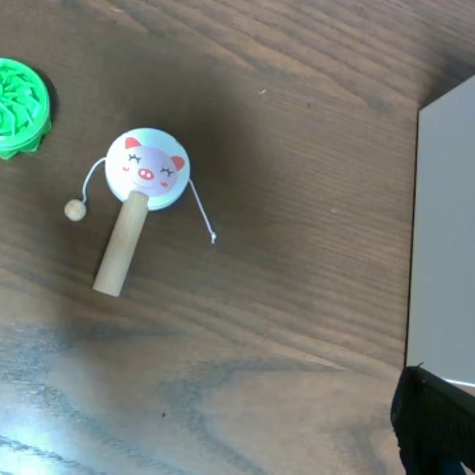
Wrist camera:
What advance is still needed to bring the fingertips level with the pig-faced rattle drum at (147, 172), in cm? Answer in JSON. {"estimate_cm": 17.1}
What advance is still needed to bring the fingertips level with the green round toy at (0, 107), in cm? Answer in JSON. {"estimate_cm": 16.2}
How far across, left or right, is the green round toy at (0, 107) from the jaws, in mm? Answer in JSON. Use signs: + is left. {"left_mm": 96}
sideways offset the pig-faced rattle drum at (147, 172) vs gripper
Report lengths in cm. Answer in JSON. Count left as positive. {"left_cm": 2.0}
